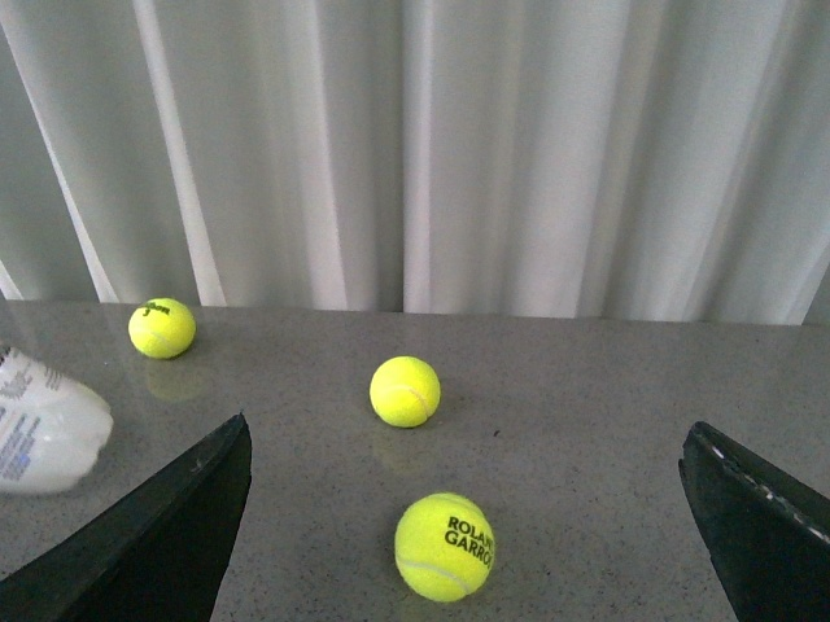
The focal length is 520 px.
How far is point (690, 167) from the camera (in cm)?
59.7
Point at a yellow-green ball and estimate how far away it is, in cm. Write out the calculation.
Pixel: (445, 543)
Edges: (420, 499), (467, 594)
Span in pixels = sqrt((467 - 420)**2 + (594 - 499)**2) = 106 px
Actual span ~ 6.5 cm
Distance = focal length * actual span / span in pixels = 520 * 6.5 / 106 = 31.9 cm
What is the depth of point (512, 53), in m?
0.55
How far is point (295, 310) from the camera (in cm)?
71.0
